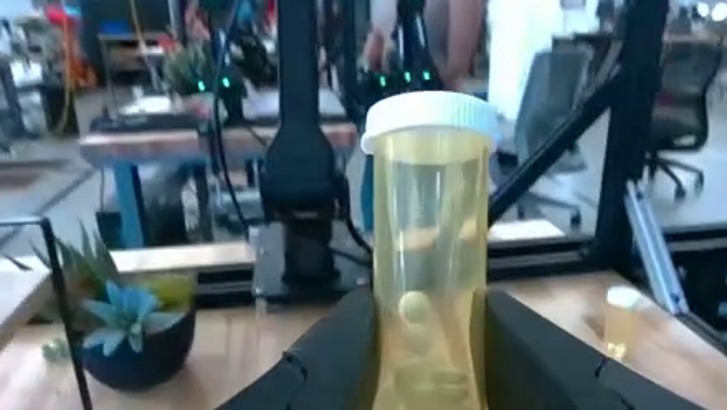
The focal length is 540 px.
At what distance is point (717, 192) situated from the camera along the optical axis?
301.8 centimetres

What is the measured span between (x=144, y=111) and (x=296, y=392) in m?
1.984

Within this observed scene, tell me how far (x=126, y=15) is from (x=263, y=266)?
490.0 cm

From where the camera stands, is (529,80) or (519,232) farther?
(529,80)

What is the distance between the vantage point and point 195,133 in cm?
161.3

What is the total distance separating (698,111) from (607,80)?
3460mm

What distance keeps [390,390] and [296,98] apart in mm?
478

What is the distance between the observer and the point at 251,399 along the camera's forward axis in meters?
0.063

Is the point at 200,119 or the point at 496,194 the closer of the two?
the point at 496,194

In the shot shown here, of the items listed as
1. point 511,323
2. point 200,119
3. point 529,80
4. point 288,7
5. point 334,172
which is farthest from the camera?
point 529,80

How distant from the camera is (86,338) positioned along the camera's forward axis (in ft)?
1.333

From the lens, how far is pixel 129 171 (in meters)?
1.589

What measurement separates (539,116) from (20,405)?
8.551 ft

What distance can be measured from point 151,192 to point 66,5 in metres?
3.773

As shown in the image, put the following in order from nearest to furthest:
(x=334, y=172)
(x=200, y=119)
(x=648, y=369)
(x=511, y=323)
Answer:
(x=511, y=323), (x=648, y=369), (x=334, y=172), (x=200, y=119)

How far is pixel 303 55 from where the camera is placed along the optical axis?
1.763 feet

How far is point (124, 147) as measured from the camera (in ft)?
5.144

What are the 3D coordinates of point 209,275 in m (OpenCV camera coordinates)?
(-0.180, 0.082, 0.631)

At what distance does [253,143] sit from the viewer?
1.607 m

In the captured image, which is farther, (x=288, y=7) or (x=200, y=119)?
(x=200, y=119)

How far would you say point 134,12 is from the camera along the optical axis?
477.9 cm

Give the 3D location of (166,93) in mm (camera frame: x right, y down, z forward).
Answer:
(-754, -425, 2093)

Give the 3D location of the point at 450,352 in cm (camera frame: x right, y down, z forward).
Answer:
(1.6, 2.7, 9.7)
